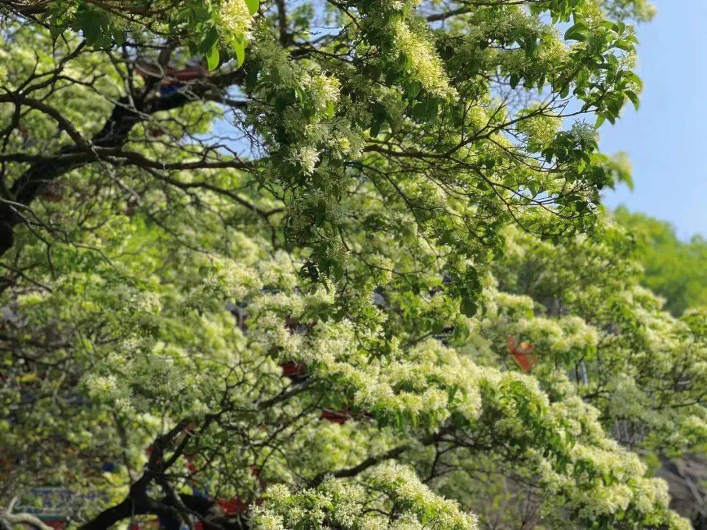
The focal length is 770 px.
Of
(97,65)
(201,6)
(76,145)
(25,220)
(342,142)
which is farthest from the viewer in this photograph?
(97,65)

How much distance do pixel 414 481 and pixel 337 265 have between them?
2.02m

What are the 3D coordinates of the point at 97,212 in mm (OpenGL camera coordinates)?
(-3512, 713, -10594)

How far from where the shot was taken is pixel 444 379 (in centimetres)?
621

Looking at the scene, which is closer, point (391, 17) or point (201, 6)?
point (201, 6)

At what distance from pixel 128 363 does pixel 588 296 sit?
6.31 metres

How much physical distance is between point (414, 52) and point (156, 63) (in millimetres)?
4660

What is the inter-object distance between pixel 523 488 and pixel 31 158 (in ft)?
23.0

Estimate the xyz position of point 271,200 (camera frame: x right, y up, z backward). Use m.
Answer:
(-1.22, 0.96, -11.52)

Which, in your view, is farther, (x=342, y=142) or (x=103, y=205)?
(x=103, y=205)

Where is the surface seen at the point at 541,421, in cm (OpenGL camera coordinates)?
(156, -130, -640)

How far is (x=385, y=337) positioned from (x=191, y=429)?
10.2 feet

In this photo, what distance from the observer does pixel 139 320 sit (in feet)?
23.6

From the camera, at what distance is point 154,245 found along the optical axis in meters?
12.4

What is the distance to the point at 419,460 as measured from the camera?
319 inches

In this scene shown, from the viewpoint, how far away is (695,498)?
61.0 ft

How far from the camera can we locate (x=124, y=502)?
7668 mm

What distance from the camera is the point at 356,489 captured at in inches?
213

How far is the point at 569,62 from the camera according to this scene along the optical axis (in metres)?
4.04

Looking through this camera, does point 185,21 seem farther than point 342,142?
No

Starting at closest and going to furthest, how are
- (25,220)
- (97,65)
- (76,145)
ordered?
(25,220) < (76,145) < (97,65)

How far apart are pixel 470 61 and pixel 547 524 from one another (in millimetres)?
5779

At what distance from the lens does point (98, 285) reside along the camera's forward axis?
777cm
